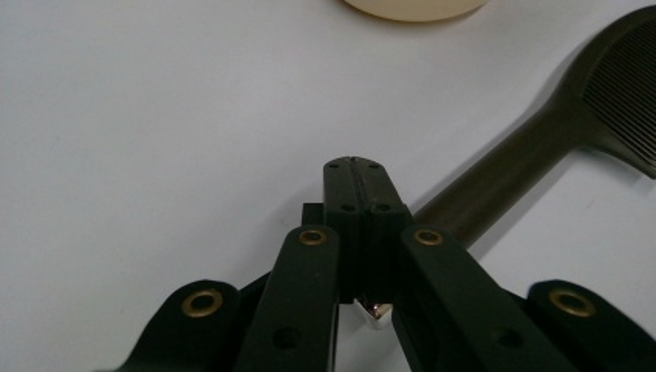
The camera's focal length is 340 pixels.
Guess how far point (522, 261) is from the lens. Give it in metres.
0.112 m
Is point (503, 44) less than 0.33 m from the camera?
yes
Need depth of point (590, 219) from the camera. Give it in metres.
0.118 m
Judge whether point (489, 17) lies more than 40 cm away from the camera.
no
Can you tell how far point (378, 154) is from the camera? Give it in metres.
0.134 m
